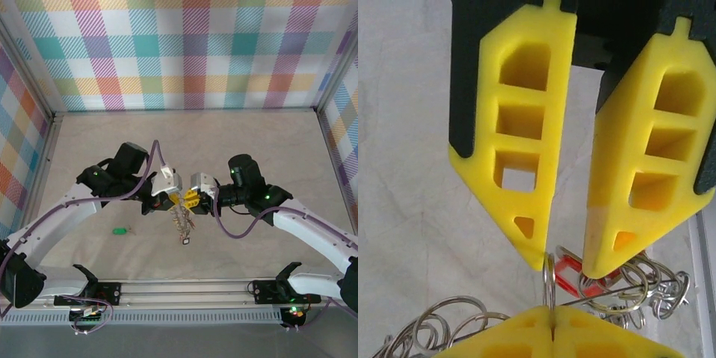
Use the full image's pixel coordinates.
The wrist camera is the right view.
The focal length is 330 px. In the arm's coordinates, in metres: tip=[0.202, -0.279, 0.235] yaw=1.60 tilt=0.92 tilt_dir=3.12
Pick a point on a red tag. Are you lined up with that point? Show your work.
Red tag: pixel (572, 275)
Going straight down, the gripper lands at: (538, 352)
Offset right in the image ~ 0.032 m
Offset up in the image ~ 0.067 m
Image right, in the arm's axes = (cos(yaw), sin(yaw)) = (cos(1.60), sin(1.60)) = (-0.029, 1.000)
Image up, in the arm's axes = (-sin(yaw), cos(yaw)) = (-1.000, -0.029)
Move = offset right * image right + offset up * image up = 0.032 * (-0.029, 1.000) + 0.067 * (-1.000, -0.029) = (-0.068, 0.030) m
Target = tip + move = (0.202, -0.279) + (-0.068, 0.030) = (0.134, -0.249) m
Distance to move = sqrt((-0.068)**2 + 0.030**2) = 0.074 m
Lined up (within 0.02 m)? 0.074 >= 0.02, so no
